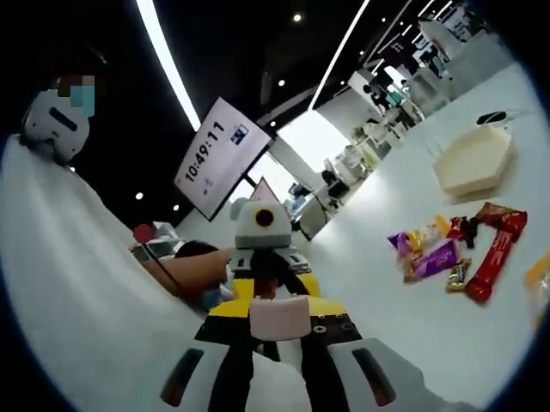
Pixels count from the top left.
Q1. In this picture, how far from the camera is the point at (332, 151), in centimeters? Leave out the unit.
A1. 474.5

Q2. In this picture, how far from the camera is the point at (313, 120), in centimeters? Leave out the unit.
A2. 484.7

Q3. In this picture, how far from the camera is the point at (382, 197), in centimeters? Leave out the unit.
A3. 49.2

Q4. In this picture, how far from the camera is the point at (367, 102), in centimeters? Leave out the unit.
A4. 467.0

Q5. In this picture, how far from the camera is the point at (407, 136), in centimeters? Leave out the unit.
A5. 76.6

